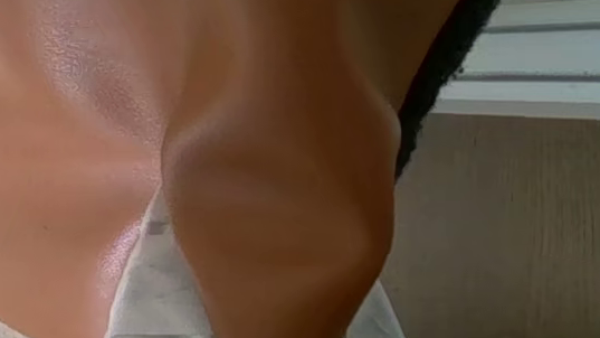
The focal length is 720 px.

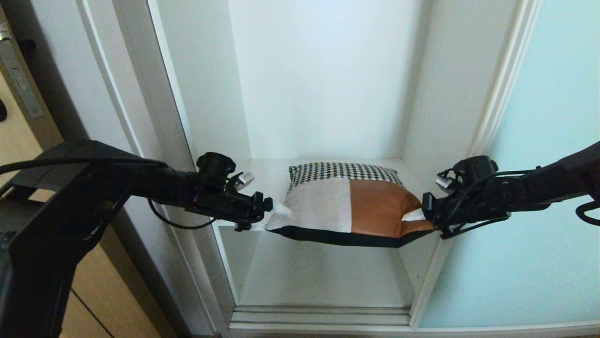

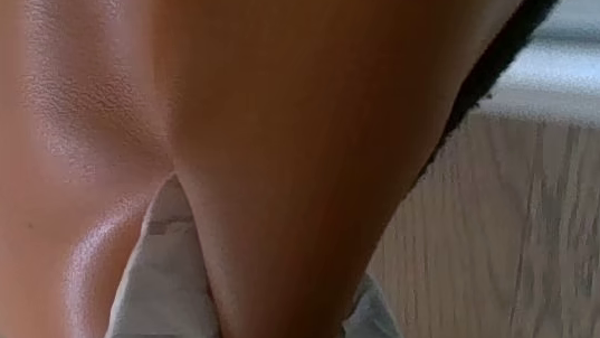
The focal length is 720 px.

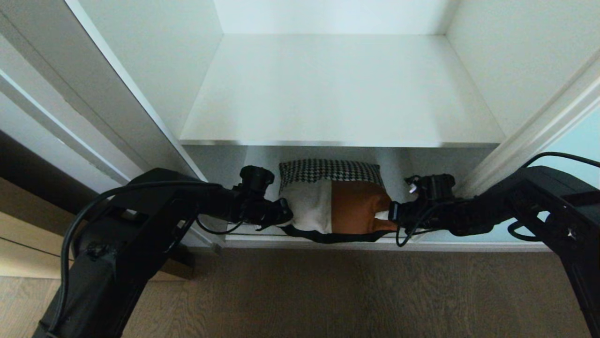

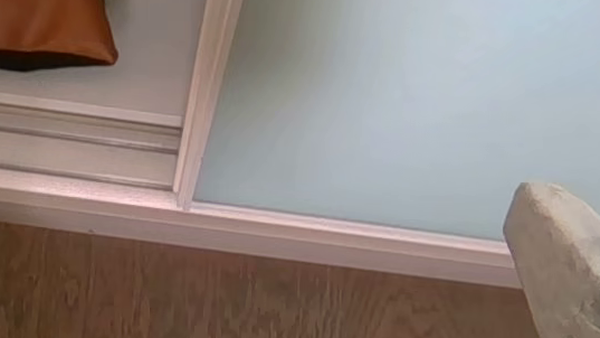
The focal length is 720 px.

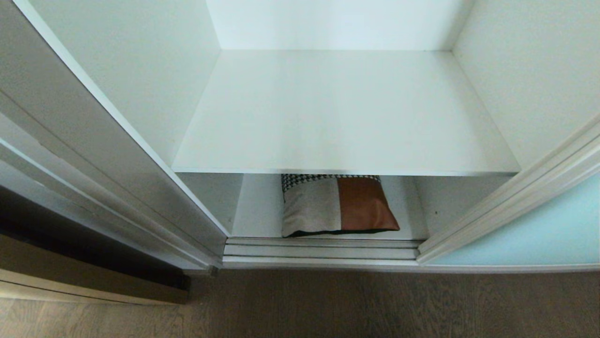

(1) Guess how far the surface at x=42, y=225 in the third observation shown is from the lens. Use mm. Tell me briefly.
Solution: It's roughly 148 millimeters from the lens.
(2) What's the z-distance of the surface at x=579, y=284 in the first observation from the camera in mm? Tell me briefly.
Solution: Roughly 684 millimeters from the viewpoint.
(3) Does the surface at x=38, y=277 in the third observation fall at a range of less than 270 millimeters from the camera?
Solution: yes
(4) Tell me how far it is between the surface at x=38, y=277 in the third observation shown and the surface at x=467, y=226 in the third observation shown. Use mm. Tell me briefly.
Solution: Around 280 millimeters, point to point.
